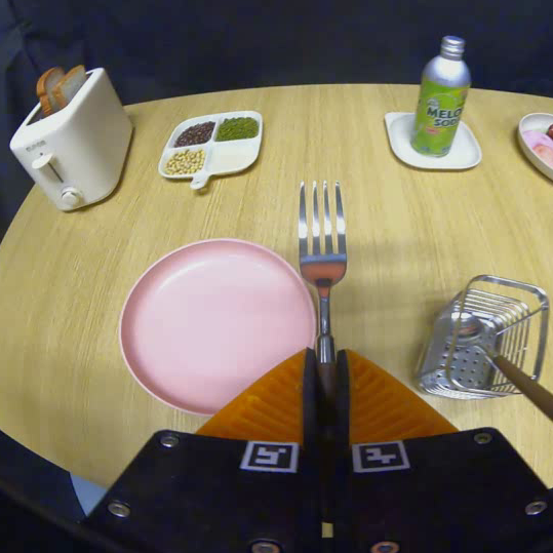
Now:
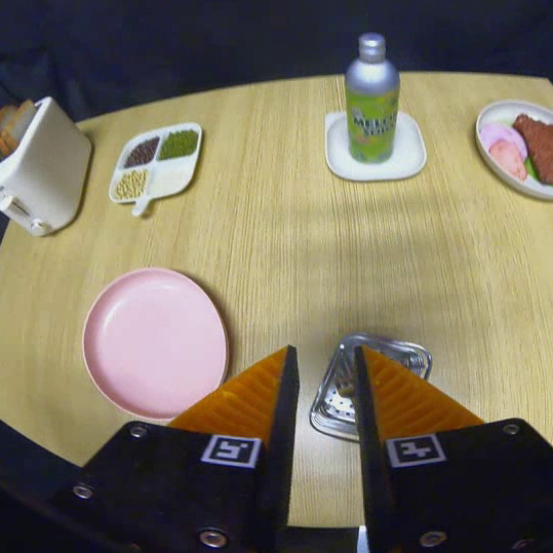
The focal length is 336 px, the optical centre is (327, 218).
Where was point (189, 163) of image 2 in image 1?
[252, 145]
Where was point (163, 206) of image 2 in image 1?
[222, 184]
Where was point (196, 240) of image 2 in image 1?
[263, 216]
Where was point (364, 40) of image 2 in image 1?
[447, 39]
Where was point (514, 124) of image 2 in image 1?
[548, 132]
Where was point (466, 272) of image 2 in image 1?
[529, 250]
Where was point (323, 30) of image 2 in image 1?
[376, 41]
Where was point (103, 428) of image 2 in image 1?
[130, 433]
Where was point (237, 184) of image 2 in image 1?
[304, 167]
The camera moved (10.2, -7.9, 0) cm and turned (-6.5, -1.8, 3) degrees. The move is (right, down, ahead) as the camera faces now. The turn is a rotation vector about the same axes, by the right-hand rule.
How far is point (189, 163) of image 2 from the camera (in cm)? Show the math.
In image 1: (252, 145)
Lens distortion: too large to triangulate
Depth ≈ 47.4 cm
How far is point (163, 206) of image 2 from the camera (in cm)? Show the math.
In image 1: (222, 184)
Lens distortion: too large to triangulate
Depth ≈ 45.1 cm
